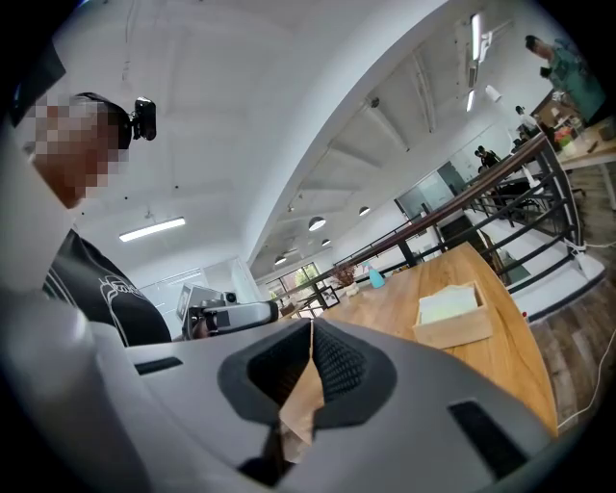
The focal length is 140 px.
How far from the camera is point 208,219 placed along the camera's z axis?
13.300ft

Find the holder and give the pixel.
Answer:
[449, 310]

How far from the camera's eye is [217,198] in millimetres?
3667

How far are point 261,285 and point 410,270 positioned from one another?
717.8 cm

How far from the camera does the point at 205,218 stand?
3.972 m

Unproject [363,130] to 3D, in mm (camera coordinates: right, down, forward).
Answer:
(1704, -3671, 3753)

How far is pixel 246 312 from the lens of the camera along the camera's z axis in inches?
6.84

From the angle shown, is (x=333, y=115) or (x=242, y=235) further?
(x=242, y=235)

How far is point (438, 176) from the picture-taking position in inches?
226.01

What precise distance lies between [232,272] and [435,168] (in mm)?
9897

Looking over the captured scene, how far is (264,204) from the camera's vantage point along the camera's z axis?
2.766 metres

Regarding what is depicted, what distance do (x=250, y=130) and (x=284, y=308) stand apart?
3.604 metres

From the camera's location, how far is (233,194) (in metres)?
3.861

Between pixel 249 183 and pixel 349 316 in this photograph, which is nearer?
pixel 349 316

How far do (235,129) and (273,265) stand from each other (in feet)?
19.879

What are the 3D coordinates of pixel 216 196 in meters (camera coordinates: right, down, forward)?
(-2.651, -1.387, 3.590)

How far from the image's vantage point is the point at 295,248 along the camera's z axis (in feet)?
25.788

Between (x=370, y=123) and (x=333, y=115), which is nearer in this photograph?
(x=333, y=115)
